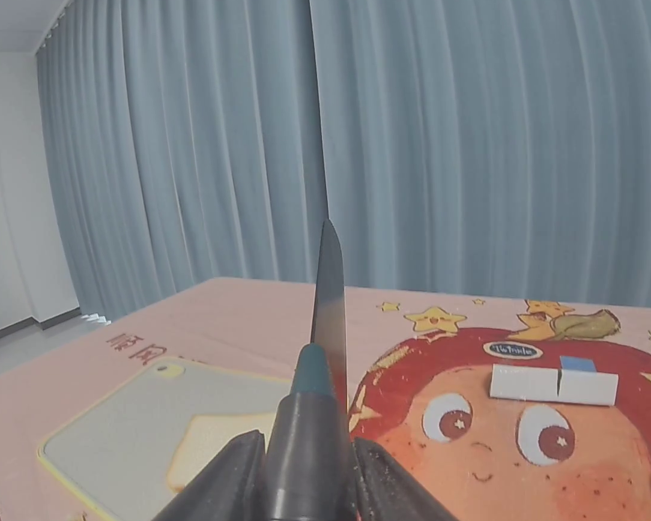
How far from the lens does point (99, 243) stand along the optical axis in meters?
2.074

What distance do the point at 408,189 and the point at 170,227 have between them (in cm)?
126.2

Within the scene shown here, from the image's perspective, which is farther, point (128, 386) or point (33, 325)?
point (33, 325)

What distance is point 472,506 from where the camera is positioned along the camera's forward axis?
5.96 inches

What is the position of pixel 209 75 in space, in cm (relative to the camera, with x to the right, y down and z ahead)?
(-49.3, -81.3, 119.9)

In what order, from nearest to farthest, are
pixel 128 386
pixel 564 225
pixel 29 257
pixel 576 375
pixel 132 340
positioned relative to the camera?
pixel 576 375, pixel 128 386, pixel 132 340, pixel 564 225, pixel 29 257

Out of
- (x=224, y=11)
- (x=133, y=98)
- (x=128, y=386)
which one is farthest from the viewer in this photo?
(x=133, y=98)

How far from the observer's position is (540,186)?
774 mm

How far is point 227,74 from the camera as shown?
1.150 m

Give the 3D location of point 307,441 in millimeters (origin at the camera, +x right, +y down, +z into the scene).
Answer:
(-4, 45, 71)

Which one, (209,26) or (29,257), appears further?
(29,257)

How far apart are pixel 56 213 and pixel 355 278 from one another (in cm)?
313.3

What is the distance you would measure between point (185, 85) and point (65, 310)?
2.752 m

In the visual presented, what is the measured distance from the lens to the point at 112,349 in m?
0.398

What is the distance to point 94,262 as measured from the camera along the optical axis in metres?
2.204

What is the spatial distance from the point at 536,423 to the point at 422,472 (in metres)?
0.107

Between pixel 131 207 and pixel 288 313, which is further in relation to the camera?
pixel 131 207

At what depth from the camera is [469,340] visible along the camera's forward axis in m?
0.348

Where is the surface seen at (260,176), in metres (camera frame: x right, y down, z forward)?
(-0.255, -0.335, 1.199)

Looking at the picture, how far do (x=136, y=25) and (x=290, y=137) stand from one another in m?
1.309

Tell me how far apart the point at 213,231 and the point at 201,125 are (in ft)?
1.637

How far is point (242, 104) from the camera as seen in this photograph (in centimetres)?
115.5

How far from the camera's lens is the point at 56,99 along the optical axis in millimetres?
1994
